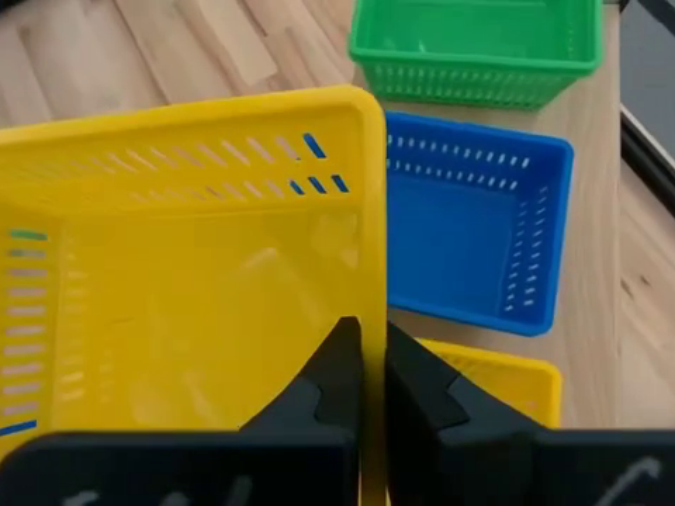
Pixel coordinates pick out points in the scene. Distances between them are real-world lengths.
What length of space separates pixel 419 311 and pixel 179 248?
129 millimetres

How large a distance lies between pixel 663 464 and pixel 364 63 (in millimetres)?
297

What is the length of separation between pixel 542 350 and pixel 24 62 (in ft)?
2.260

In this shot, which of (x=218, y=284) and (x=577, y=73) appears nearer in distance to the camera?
(x=218, y=284)

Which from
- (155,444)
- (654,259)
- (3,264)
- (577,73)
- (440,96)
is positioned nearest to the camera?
(155,444)

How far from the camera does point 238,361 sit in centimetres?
15.5

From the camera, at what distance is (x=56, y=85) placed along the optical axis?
1.864 ft

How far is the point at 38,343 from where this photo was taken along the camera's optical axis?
0.165 meters

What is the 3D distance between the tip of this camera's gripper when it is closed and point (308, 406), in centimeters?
4.7

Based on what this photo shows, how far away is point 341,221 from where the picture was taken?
0.487ft

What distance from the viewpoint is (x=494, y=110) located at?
337 millimetres

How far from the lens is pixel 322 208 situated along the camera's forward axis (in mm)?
149

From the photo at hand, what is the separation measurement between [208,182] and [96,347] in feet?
0.271

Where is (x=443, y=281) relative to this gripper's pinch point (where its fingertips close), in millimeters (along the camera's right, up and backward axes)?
(61, 1, -188)

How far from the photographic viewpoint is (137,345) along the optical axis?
165 mm

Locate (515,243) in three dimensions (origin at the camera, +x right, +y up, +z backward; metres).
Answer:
(0.113, 0.006, -0.293)

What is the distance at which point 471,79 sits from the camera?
30.1 centimetres

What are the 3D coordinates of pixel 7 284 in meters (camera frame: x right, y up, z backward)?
(-0.117, -0.011, -0.157)

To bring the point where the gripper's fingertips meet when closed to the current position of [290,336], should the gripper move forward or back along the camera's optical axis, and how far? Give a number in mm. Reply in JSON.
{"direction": "forward", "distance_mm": 41}

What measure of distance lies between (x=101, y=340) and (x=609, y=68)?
379 millimetres

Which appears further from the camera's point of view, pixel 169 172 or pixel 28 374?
pixel 28 374

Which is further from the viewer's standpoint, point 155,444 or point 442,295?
point 442,295

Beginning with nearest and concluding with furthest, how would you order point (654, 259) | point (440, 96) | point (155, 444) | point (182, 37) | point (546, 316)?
1. point (155, 444)
2. point (546, 316)
3. point (440, 96)
4. point (654, 259)
5. point (182, 37)

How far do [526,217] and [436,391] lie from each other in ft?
0.807

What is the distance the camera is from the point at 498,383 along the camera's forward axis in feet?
0.770

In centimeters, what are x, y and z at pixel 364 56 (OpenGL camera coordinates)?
(1.7, 12.4, -29.0)

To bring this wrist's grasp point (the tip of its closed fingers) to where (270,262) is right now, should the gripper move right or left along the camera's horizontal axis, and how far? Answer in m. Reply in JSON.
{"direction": "left", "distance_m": 0.030}
